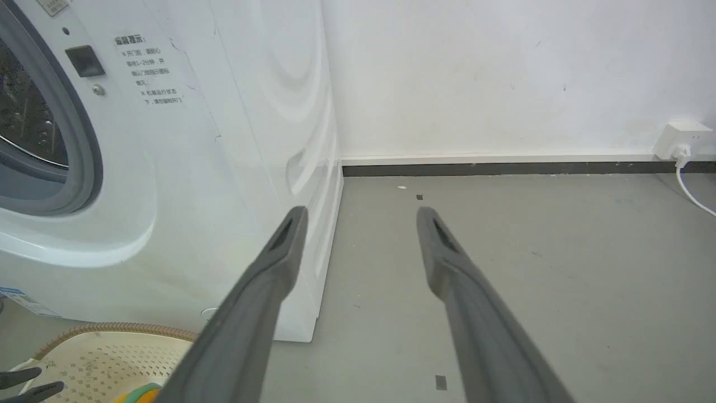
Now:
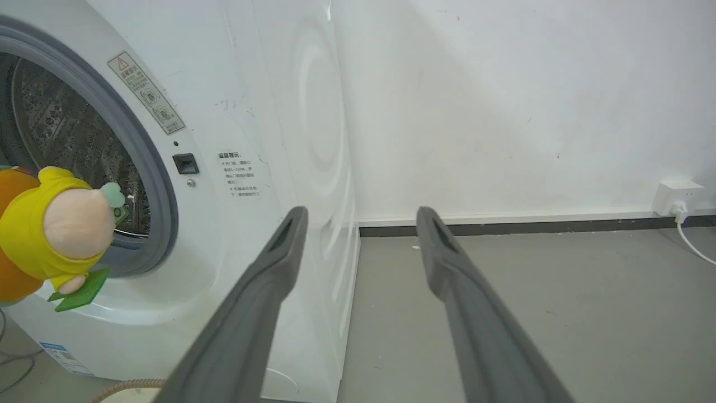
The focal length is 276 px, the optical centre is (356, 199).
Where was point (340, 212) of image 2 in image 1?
[316, 146]
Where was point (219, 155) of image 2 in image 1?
[116, 41]
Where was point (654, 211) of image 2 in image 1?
[655, 155]
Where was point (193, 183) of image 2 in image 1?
[102, 91]
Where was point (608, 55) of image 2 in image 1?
out of view
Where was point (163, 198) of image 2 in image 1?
[70, 113]
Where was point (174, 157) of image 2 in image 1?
[68, 51]
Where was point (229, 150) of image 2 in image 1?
[127, 31]
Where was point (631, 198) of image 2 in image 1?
[634, 139]
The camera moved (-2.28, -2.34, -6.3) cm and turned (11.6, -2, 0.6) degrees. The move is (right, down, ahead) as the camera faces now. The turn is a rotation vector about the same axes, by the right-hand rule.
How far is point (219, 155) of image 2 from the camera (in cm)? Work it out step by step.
In image 1: (116, 41)
Lens distortion: too large to triangulate
Depth ≈ 25.7 cm
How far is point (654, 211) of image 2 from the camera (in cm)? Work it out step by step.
In image 1: (655, 155)
Lens distortion: too large to triangulate
Depth ≈ 76.1 cm
